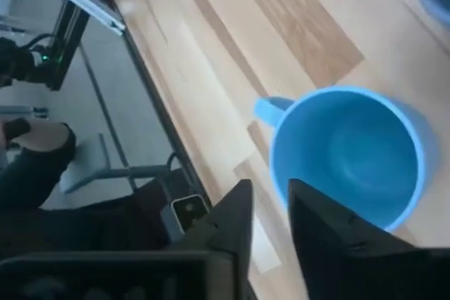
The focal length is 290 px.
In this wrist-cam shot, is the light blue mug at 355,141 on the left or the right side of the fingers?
right
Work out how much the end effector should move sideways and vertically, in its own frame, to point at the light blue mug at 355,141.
right 8.2 cm, down 3.0 cm
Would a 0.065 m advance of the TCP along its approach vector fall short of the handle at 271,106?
yes
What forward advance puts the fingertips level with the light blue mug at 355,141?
around 12.9 cm
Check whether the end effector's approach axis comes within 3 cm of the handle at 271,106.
yes
